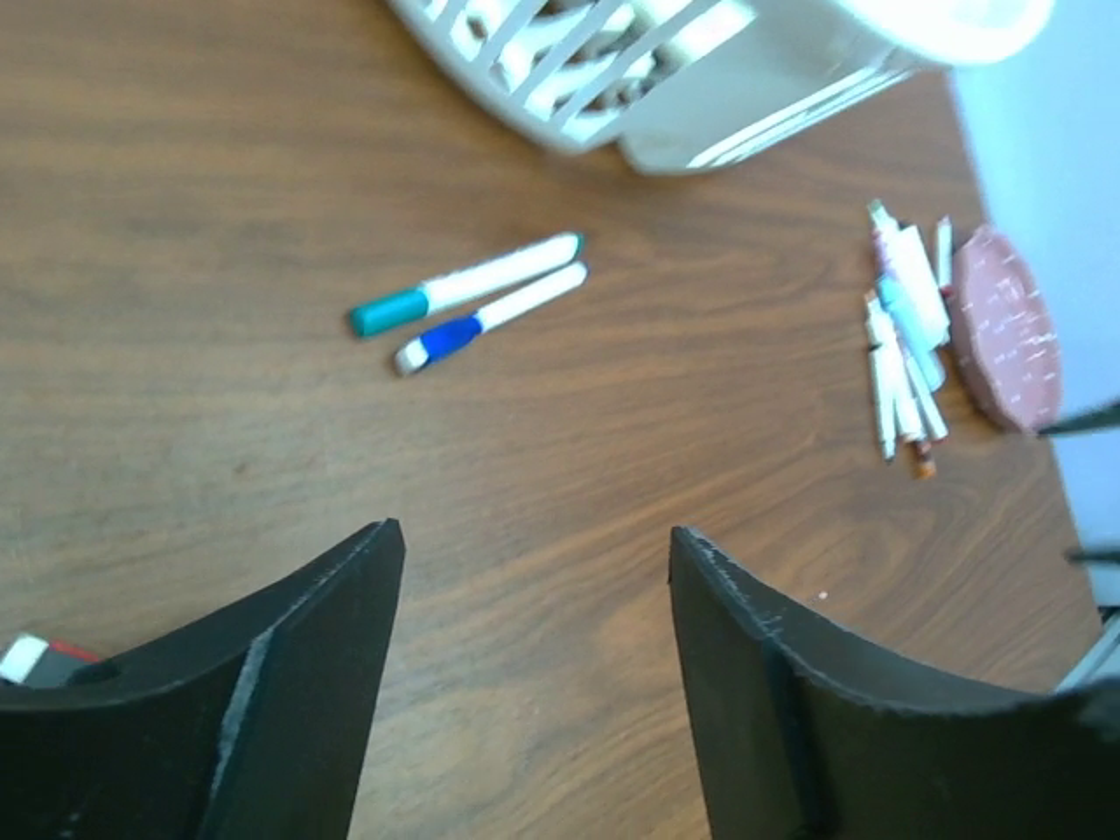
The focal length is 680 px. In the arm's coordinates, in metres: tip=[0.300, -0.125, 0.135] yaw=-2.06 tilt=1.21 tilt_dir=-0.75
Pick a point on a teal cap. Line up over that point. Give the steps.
Teal cap: pixel (385, 315)
Spot straight below the gripper: (351, 574)
Gap right in the picture ≈ -0.001 m
Gap up in the picture ≈ 0.096 m
Picture right, in the arm's axes = (cos(yaw), sin(yaw)) = (cos(-2.06), sin(-2.06)) = (-0.470, -0.883)
Picture up, in the arm's axes = (-sin(yaw), cos(yaw)) = (0.883, -0.470)
Move = gap right × picture right + gap up × picture up = -0.001 × (-0.470, -0.883) + 0.096 × (0.883, -0.470) = (0.085, -0.044) m
New position = tip + move = (0.300, -0.125) + (0.085, -0.044) = (0.385, -0.169) m
Length of the move = √(0.085² + (-0.044)²) = 0.096 m
Lined up before moving (within 0.02 m)? 0.096 ≥ 0.02, so no
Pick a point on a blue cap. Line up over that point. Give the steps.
Blue cap: pixel (447, 338)
Spot straight below the gripper: (351, 574)
Gap right in the picture ≈ 0.024 m
Gap up in the picture ≈ 0.092 m
Picture right, in the arm's axes = (cos(yaw), sin(yaw)) = (cos(-2.06), sin(-2.06)) = (-0.470, -0.883)
Picture up, in the arm's axes = (-sin(yaw), cos(yaw)) = (0.883, -0.470)
Move = gap right × picture right + gap up × picture up = 0.024 × (-0.470, -0.883) + 0.092 × (0.883, -0.470) = (0.070, -0.064) m
New position = tip + move = (0.300, -0.125) + (0.070, -0.064) = (0.370, -0.189) m
Length of the move = √(0.070² + (-0.064)²) = 0.095 m
Lined up before moving (within 0.02 m)? 0.095 ≥ 0.02, so no
